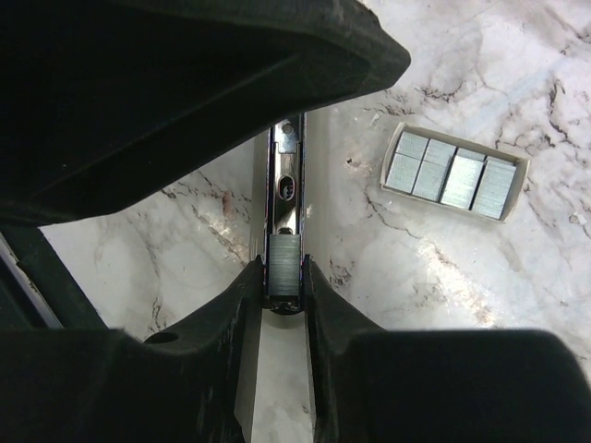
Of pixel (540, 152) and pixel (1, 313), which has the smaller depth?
pixel (540, 152)
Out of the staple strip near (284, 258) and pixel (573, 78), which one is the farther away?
pixel (573, 78)
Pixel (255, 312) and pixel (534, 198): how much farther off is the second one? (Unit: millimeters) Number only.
35
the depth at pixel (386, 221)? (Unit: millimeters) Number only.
172
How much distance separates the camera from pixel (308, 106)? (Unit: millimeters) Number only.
83
